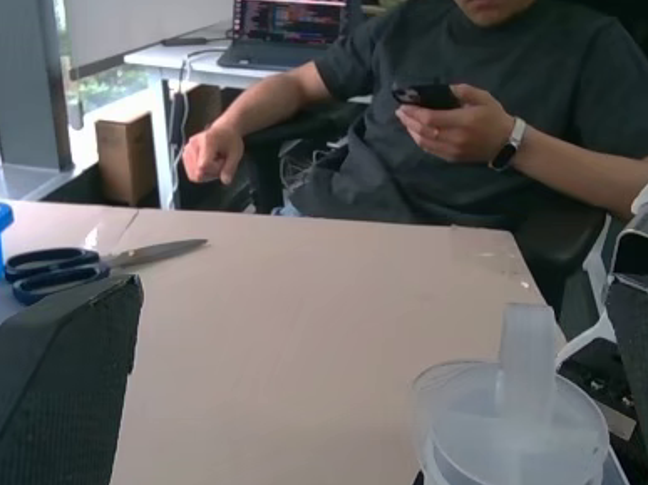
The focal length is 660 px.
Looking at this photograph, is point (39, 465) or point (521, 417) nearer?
point (39, 465)

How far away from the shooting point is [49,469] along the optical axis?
0.222 ft

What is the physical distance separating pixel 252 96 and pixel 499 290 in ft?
2.110

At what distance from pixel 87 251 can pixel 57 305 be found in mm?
524

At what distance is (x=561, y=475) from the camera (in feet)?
0.470

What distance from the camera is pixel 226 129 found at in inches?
38.98

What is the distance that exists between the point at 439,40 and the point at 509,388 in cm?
98.2

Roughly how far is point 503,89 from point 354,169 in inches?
9.84

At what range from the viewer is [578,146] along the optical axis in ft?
3.174

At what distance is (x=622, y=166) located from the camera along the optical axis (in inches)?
34.68

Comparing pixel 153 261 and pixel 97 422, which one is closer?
pixel 97 422

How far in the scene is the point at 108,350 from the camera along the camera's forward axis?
86 mm

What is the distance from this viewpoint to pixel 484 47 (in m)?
1.022

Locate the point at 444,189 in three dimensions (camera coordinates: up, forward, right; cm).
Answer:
(7.8, 98.6, 17.8)

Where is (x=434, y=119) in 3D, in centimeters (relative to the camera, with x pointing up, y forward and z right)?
(15.5, 84.5, 14.0)

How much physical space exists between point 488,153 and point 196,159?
1.316 ft

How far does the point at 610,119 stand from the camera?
3.045 feet

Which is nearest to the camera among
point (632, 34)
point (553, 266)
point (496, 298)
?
point (496, 298)

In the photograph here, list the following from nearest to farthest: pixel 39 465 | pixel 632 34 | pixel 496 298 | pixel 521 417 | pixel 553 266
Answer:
pixel 39 465 < pixel 521 417 < pixel 496 298 < pixel 553 266 < pixel 632 34

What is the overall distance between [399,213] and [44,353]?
0.903 m

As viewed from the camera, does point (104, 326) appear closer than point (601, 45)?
Yes

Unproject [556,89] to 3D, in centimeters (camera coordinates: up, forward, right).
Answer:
(22.1, 96.3, 33.5)

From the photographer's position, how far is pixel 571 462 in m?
0.145
